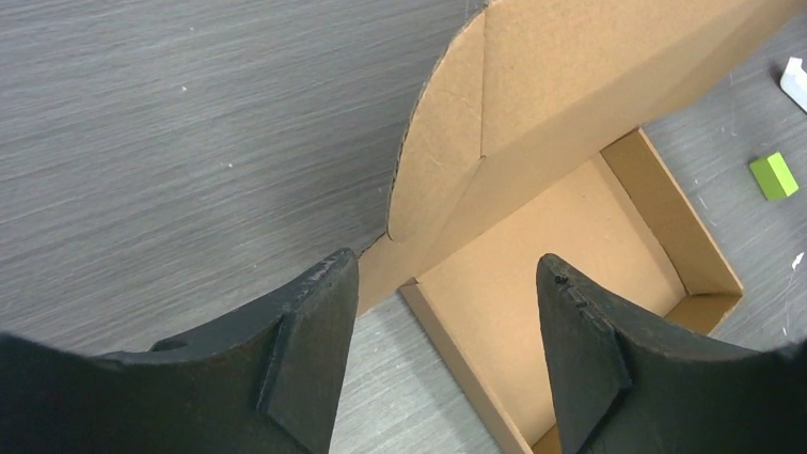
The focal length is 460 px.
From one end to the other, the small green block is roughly 5 cm.
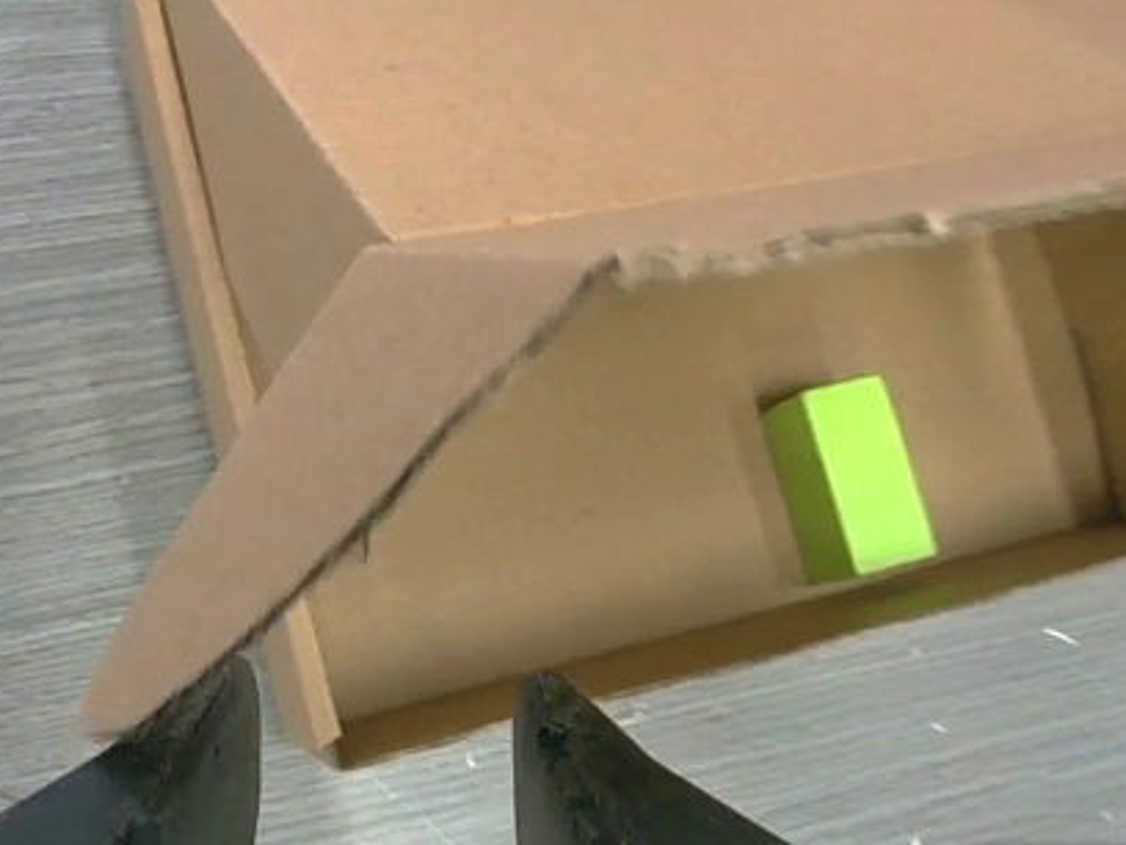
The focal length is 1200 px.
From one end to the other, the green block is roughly 5 cm.
